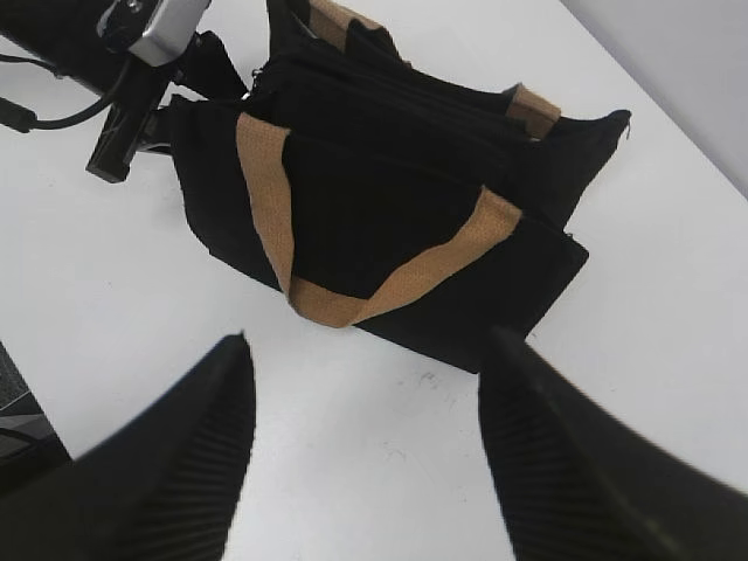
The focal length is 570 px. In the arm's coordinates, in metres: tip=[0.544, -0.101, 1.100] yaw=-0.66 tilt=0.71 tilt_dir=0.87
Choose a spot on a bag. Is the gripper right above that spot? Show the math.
Bag: pixel (386, 199)
Going straight down, the gripper lands at: (350, 412)
Offset right in the picture ~ 0.017 m
Offset up in the picture ~ 0.107 m
Picture right, in the arm's axes = (cos(yaw), sin(yaw)) = (cos(-0.66), sin(-0.66)) = (0.790, -0.613)
Picture up, in the arm's axes = (-sin(yaw), cos(yaw)) = (0.613, 0.790)
Move = offset right * picture right + offset up * picture up = 0.017 * (0.790, -0.613) + 0.107 * (0.613, 0.790) = (0.079, 0.074) m
New position = tip + move = (0.544, -0.101) + (0.079, 0.074) = (0.623, -0.027) m
Distance to move = sqrt(0.079**2 + 0.074**2) = 0.108 m
Lined up (within 0.02 m)? 0.108 >= 0.02, so no
